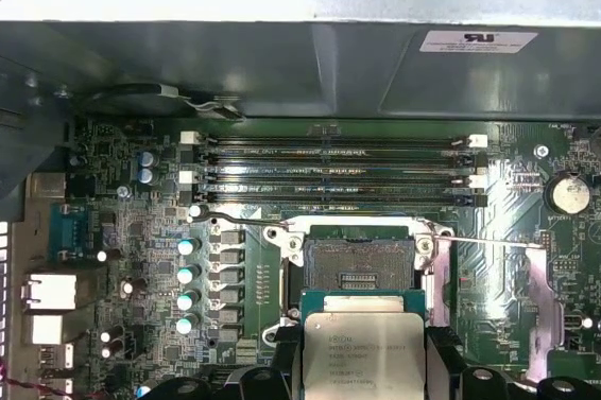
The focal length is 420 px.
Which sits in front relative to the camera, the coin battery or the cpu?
The cpu

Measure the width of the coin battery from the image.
2.4 centimeters

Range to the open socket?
22.7 centimeters

